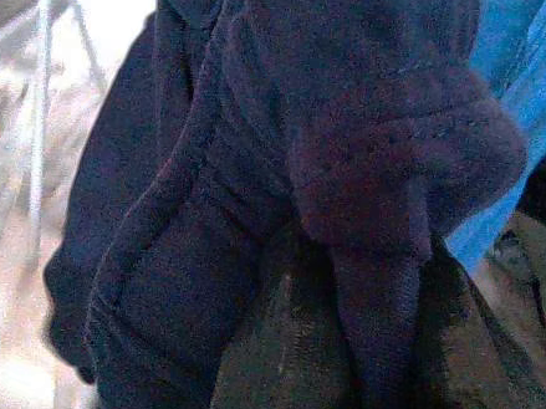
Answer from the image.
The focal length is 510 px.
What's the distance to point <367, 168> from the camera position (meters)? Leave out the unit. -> 0.065
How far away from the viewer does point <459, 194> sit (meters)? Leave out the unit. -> 0.071
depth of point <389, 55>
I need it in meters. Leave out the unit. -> 0.069
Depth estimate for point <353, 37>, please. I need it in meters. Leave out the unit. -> 0.070
